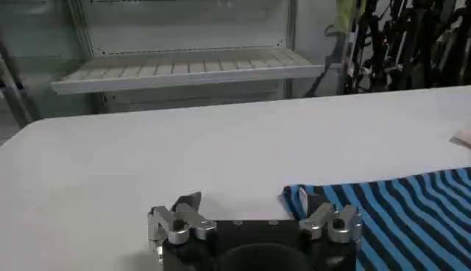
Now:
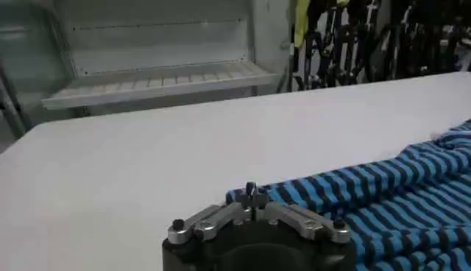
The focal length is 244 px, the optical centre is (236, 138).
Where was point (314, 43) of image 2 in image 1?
[369, 30]
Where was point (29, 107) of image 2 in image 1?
[35, 91]
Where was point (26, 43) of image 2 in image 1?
[35, 15]
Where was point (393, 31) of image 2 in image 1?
[466, 17]
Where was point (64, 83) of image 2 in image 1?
[78, 64]
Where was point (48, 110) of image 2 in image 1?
[58, 94]
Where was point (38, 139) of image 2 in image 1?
[28, 146]
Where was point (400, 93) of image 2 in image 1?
out of view
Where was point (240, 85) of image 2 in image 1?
[280, 77]
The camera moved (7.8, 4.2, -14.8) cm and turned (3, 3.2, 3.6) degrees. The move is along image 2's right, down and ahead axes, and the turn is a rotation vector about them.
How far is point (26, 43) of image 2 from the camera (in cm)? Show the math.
Match in image 1: (35, 15)
Lens distortion: small
With the camera's turn undone = (35, 15) rotated by (-3, -3.2, -3.6) degrees = (9, 38)
Disparity in x = 9 - 26 = -17 px
Pixels from centre = 9 - 236 = -227 px
Depth = (focal length * move right - pixels from centre * move ahead) / disparity = (244 * 7.8 - (-227) * (-14.8)) / (-17) = (1903.2 - 3359.6) / (-17) = -1456.4 / (-17) = 85.7 cm
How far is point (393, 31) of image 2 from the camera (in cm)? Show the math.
Match in image 1: (466, 17)
Lens distortion: small
With the camera's turn undone = (466, 17) rotated by (-3, -3.2, -3.6) degrees = (429, 25)
Disparity in x = 429 - 393 = 36 px
Pixels from centre = 429 - 236 = 193 px
Depth = (focal length * move right - pixels from centre * move ahead) / disparity = (244 * 7.8 - 193 * (-14.8)) / 36 = (1903.2 - (-2856.4)) / 36 = 4759.6 / 36 = 132.2 cm
